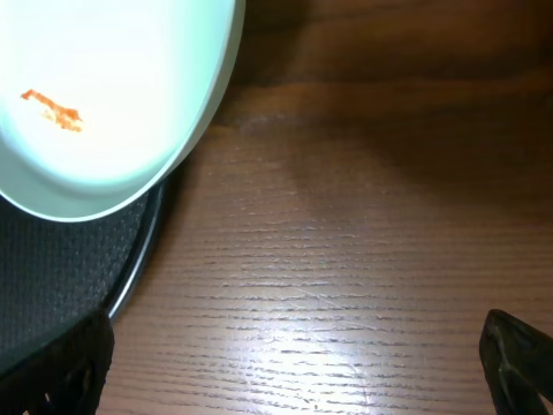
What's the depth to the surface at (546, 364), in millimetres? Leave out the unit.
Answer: 70
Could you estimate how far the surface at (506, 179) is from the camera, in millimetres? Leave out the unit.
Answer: 154
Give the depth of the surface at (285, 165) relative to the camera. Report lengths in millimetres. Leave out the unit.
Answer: 178
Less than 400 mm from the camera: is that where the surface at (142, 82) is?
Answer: Yep
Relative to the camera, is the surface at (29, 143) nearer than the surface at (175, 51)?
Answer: Nope
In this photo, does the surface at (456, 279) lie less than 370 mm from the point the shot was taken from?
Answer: Yep
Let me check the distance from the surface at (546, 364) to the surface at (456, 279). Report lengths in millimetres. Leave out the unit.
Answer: 96
